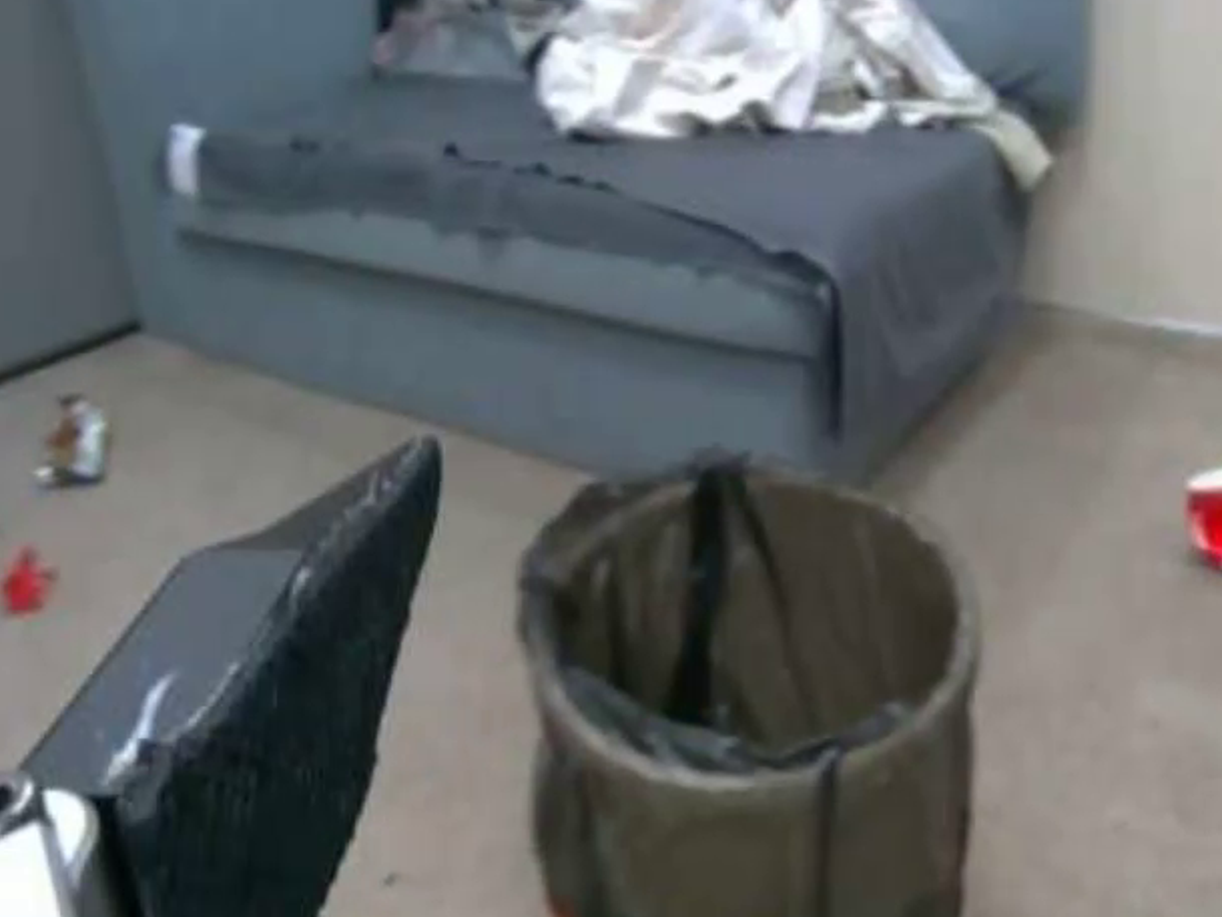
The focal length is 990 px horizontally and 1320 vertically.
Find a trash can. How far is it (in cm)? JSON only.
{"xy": [757, 789], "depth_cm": 42.7}
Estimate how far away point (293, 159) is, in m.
1.373
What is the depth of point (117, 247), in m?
1.756
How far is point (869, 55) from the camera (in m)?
1.336
